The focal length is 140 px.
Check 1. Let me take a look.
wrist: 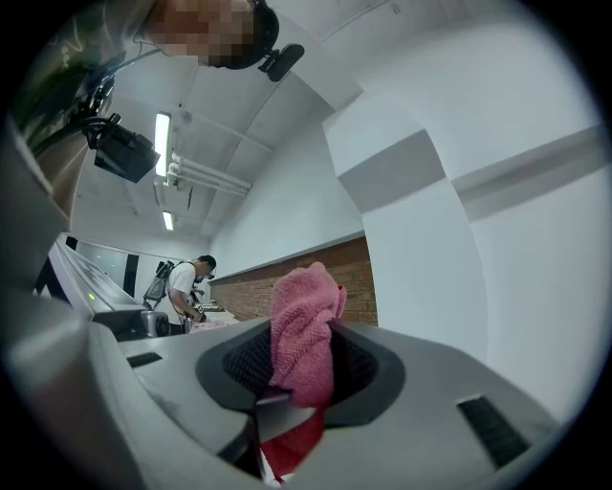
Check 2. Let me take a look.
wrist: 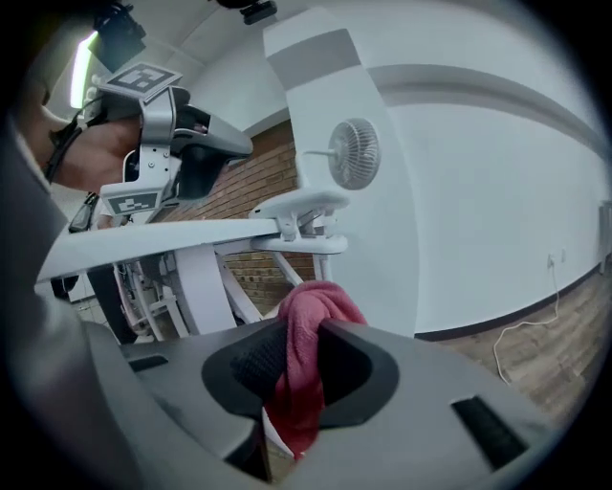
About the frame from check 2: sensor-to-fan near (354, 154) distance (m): 0.23
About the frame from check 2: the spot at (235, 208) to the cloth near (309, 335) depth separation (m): 0.89
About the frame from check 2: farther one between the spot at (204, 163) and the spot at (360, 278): spot at (360, 278)
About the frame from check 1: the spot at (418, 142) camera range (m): 0.37
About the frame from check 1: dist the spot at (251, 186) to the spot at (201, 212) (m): 1.96
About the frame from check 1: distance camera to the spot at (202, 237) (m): 4.05
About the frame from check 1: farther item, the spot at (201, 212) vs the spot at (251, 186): spot at (201, 212)
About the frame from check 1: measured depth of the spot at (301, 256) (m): 1.18
